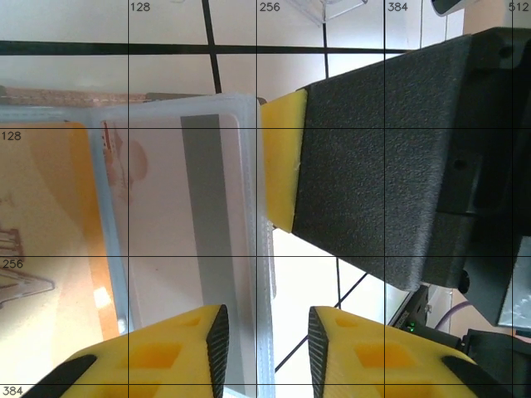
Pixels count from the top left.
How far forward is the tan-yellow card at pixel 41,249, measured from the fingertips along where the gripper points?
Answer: 1.2 cm
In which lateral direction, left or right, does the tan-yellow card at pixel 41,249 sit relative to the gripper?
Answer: left
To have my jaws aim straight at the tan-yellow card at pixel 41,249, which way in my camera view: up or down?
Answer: up
